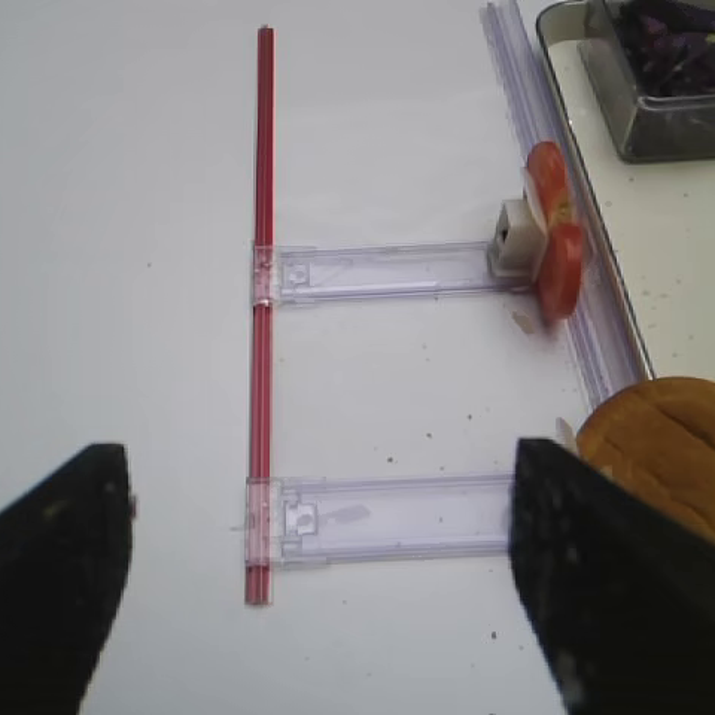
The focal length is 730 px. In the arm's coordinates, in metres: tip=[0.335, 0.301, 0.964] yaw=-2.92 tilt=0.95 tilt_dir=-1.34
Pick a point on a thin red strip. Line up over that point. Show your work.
Thin red strip: pixel (259, 453)
Spot straight below the gripper: (321, 677)
Gap right in the picture ≈ -0.028 m
Gap up in the picture ≈ 0.098 m
Picture right, in the arm's axes = (cos(yaw), sin(yaw)) = (cos(-2.92), sin(-2.92)) = (-0.976, -0.220)
Picture up, in the arm's axes = (-sin(yaw), cos(yaw)) = (0.220, -0.976)
Move = gap right × picture right + gap up × picture up = -0.028 × (-0.976, -0.220) + 0.098 × (0.220, -0.976) = (0.049, -0.089) m
Target = tip + move = (0.335, 0.301) + (0.049, -0.089) = (0.384, 0.212) m
Length of the move = √(0.049² + (-0.089)²) = 0.102 m
Lined up already (within 0.02 m)? 0.102 ≥ 0.02, so no
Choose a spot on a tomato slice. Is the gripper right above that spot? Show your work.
Tomato slice: pixel (560, 268)
Spot straight below the gripper: (321, 677)
Gap right in the picture ≈ 0.115 m
Gap up in the picture ≈ 0.166 m
Picture right, in the arm's axes = (cos(yaw), sin(yaw)) = (cos(-2.92), sin(-2.92)) = (-0.976, -0.220)
Picture up, in the arm's axes = (-sin(yaw), cos(yaw)) = (0.220, -0.976)
Move = gap right × picture right + gap up × picture up = 0.115 × (-0.976, -0.220) + 0.166 × (0.220, -0.976) = (-0.076, -0.187) m
Target = tip + move = (0.335, 0.301) + (-0.076, -0.187) = (0.259, 0.114) m
Length of the move = √((-0.076)² + (-0.187)²) = 0.202 m
Lined up (within 0.02 m)? 0.202 ≥ 0.02, so no
